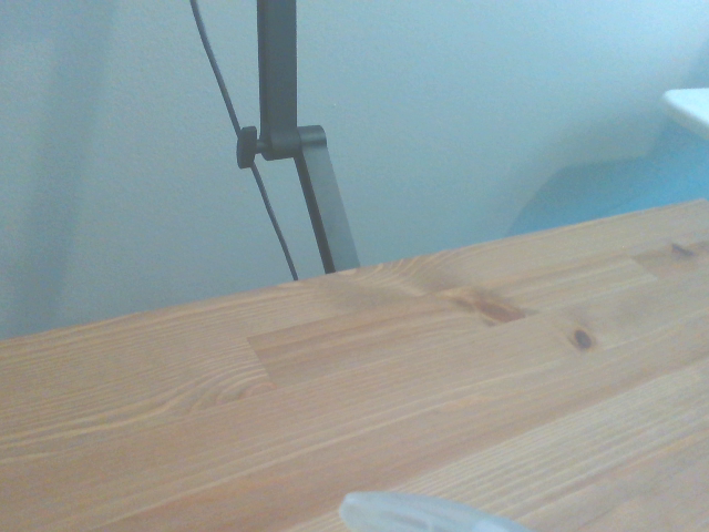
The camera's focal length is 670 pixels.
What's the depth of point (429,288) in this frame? 19.7 in
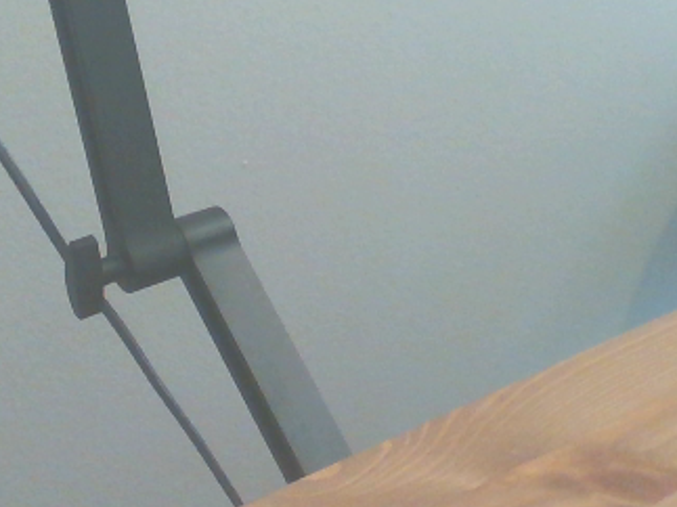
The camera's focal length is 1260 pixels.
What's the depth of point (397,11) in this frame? 32.2 in
